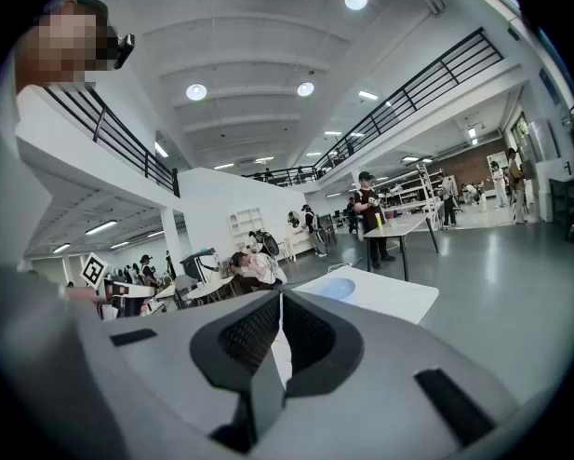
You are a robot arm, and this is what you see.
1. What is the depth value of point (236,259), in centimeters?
217.6 centimeters
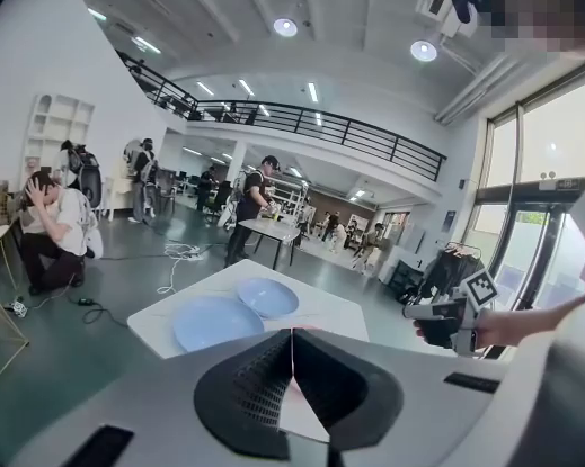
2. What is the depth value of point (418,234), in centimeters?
401.1 centimeters
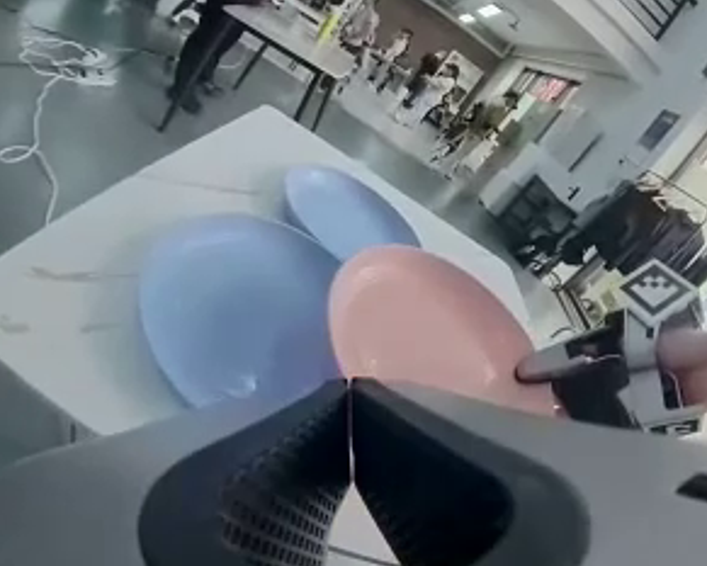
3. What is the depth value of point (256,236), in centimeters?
38.2 centimeters
